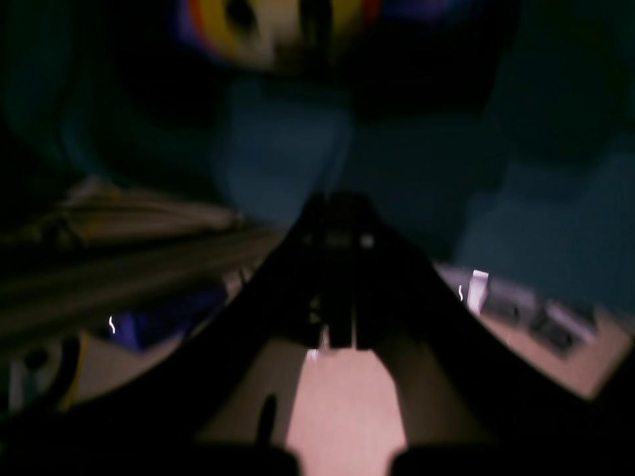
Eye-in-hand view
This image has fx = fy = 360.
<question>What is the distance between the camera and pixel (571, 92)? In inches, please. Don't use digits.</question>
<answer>six inches</answer>
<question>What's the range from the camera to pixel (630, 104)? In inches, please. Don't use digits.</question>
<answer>five inches</answer>
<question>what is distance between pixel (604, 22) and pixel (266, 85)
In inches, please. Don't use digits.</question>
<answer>six inches</answer>
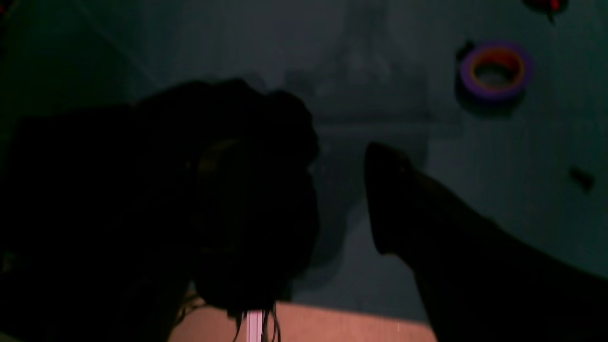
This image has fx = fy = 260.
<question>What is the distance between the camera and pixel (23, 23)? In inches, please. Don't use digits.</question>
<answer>fifteen inches</answer>
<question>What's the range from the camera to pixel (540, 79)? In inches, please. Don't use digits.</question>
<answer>eight inches</answer>
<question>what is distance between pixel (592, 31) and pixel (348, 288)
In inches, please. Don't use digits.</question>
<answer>twelve inches</answer>
